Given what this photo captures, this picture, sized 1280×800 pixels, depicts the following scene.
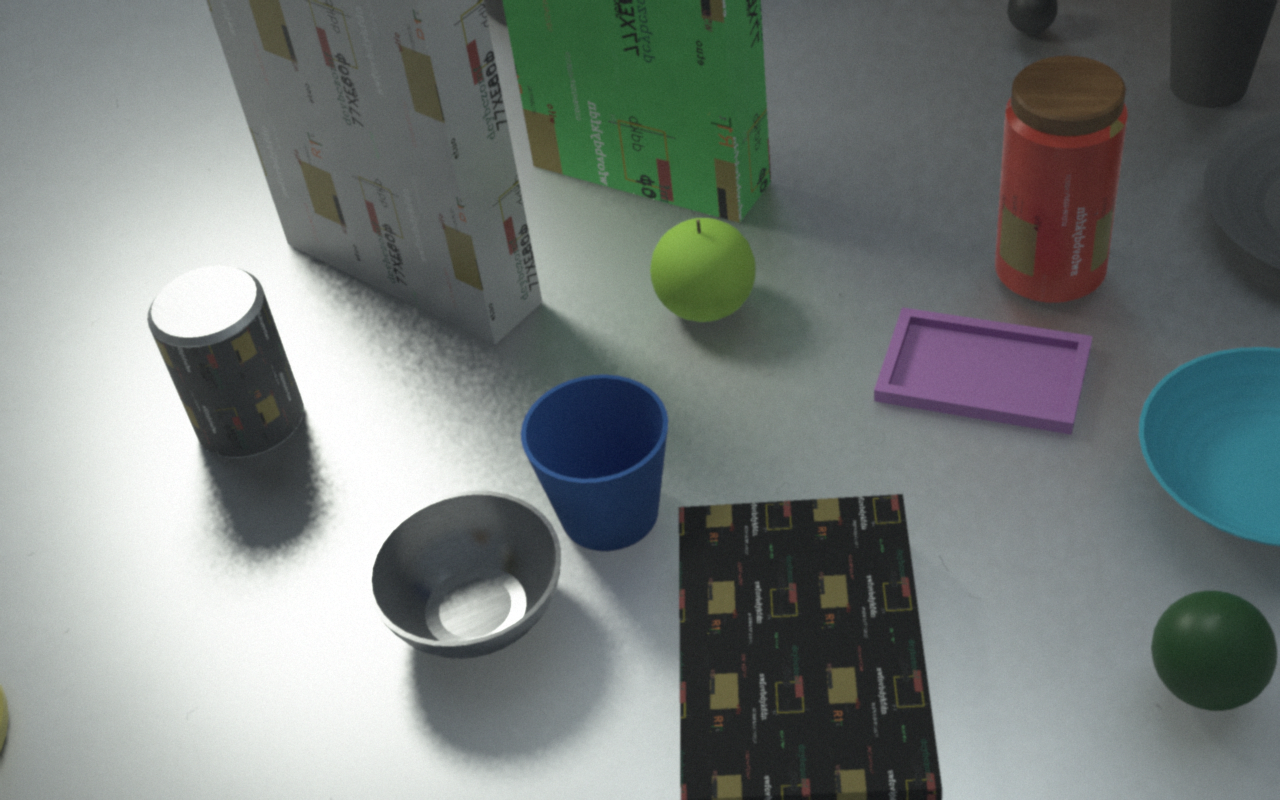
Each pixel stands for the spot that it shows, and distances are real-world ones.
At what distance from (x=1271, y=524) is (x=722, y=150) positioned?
44.6cm

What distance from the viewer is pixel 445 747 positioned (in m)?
0.904

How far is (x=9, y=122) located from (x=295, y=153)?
1.294 ft

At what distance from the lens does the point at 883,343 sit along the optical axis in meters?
1.091

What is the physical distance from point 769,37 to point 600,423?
1.619ft

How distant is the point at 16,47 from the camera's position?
1.471m

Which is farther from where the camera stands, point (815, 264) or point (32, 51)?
point (32, 51)

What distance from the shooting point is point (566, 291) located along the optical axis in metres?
1.161

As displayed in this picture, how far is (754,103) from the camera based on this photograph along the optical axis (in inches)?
45.41

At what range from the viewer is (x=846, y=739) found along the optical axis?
2.727ft

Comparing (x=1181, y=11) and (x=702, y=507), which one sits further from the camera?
(x=1181, y=11)

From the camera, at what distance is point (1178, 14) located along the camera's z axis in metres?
1.192

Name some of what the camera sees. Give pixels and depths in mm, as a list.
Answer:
- jar (1060, 177): 1019 mm
- can (226, 361): 1013 mm

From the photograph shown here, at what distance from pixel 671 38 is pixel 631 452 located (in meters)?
0.294

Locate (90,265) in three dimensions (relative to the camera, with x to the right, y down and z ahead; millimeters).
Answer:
(-417, -102, 1238)

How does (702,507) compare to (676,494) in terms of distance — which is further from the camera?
(676,494)

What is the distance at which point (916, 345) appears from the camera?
1082mm

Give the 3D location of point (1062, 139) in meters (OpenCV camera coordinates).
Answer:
(0.260, -0.160, 1.003)
